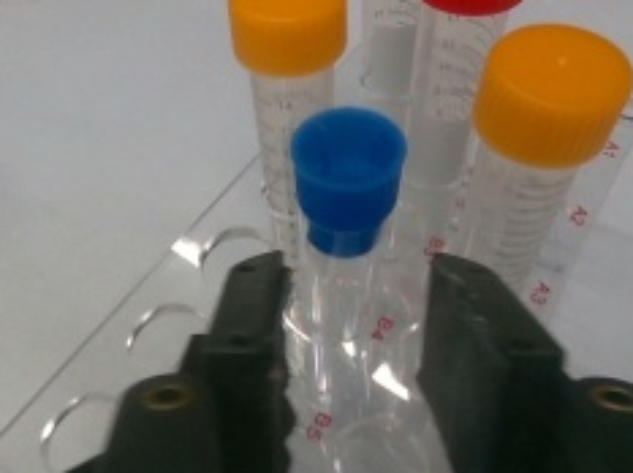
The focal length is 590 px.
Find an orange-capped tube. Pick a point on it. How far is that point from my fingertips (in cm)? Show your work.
Where the fingertips would meet: pixel (344, 305), depth ≈ 11.2 cm
Orange-capped tube: pixel (555, 85), depth ≈ 8.2 cm
Ahead = object depth − fingertip depth = 8.2 − 11.2 = -3.0 cm
Right of the fingertips ≈ 2.7 cm
Down from the fingertips ≈ -3.2 cm
Distance = √(ahead² + right² + down²) = √((-3.0)² + 2.7² + (-3.2)²) = 5.2 cm
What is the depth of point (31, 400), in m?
0.192
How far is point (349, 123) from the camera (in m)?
0.084
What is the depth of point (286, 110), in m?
0.111
